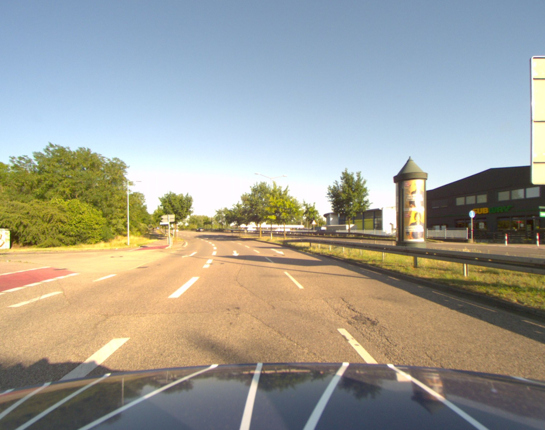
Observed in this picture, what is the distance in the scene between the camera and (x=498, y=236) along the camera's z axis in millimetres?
27597

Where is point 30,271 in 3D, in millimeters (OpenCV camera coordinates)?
(-11360, 2650, 11147)

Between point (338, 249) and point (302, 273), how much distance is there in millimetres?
7209

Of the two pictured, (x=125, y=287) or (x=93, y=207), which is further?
(x=93, y=207)

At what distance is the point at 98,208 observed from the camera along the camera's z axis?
35.1 meters

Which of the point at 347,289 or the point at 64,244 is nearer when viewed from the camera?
the point at 347,289

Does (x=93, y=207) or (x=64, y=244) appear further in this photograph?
(x=93, y=207)

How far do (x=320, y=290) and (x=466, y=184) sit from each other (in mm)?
35621

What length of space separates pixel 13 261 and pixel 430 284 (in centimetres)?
2170

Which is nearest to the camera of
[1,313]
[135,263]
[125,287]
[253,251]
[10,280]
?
[1,313]

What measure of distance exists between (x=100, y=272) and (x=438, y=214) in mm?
40415

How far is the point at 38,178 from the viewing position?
36.4m

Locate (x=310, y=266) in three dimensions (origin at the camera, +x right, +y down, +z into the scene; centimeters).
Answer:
(176, 243, 1175)

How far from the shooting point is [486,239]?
2855 centimetres

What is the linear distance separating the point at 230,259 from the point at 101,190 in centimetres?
3131

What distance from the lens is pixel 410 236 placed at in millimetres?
14310

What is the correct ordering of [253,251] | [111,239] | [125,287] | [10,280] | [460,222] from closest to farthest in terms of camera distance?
[125,287] < [10,280] < [253,251] < [111,239] < [460,222]

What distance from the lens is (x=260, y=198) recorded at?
143 ft

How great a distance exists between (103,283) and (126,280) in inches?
30.8

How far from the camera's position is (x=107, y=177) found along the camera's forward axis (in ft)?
134

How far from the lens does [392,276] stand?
8226 mm

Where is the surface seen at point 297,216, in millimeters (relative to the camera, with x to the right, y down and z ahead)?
(3176, 307, 32977)

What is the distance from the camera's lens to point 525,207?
28.1m
